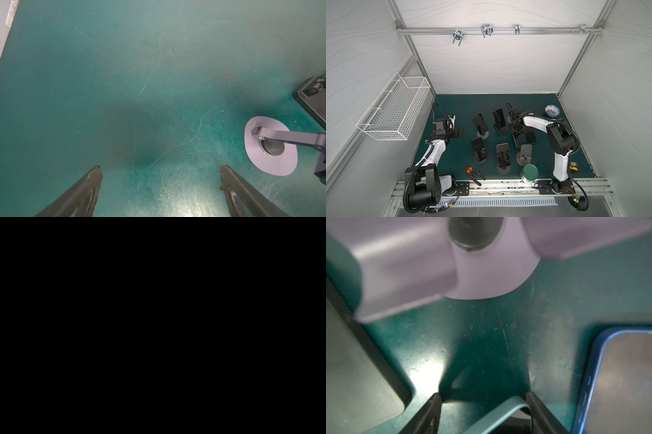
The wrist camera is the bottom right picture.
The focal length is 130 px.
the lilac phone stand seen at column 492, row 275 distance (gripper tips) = 3.2 inches
